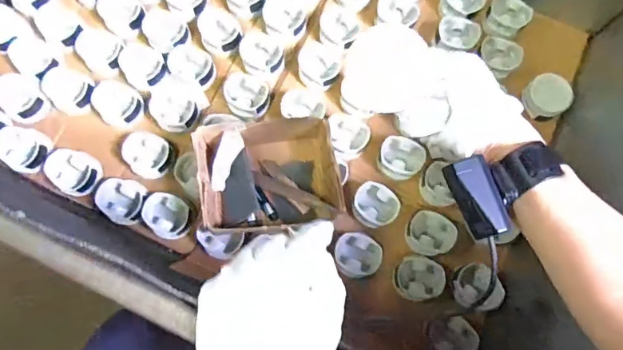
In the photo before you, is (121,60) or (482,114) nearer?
(482,114)

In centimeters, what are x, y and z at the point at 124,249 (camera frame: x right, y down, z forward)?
(-36.3, 14.6, 92.2)

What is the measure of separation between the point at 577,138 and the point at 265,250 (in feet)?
2.299

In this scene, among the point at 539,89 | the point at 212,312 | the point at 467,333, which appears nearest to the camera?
the point at 212,312

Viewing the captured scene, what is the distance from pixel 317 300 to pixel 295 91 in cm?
57.0

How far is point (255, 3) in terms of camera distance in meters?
0.862

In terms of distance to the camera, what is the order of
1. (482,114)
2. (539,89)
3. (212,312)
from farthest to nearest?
(539,89) > (482,114) > (212,312)

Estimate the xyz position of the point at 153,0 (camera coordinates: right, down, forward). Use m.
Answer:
(-0.293, -0.324, 0.878)

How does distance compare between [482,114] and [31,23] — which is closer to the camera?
[482,114]

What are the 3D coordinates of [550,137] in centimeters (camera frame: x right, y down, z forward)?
(43.7, -6.9, 86.5)

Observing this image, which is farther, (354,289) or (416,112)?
(354,289)

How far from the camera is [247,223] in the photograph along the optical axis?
734 millimetres

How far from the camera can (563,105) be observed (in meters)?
0.834

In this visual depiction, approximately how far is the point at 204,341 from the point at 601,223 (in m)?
0.317

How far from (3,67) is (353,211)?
669mm

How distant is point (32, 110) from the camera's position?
825 mm

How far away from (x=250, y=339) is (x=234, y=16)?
69.6 centimetres

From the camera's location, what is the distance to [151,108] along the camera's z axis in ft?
2.719

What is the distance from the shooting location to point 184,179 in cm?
81.6

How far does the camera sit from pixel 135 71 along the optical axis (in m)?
0.850

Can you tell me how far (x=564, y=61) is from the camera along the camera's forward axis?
94.0cm

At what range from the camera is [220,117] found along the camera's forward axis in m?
0.808

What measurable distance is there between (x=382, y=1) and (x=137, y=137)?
509 millimetres
